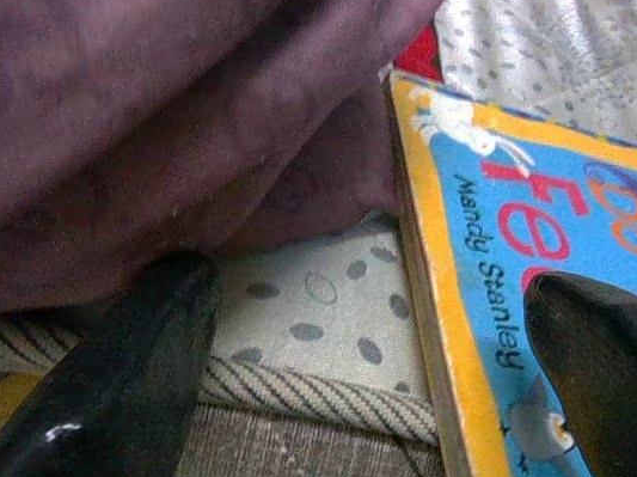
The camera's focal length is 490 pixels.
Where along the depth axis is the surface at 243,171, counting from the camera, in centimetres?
8.2 cm
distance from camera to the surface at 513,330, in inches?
4.9 in
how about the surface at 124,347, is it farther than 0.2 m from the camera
nope
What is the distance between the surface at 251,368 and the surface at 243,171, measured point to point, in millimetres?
50 mm
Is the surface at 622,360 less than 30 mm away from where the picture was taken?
nope
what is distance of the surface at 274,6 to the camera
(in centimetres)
6.9 cm
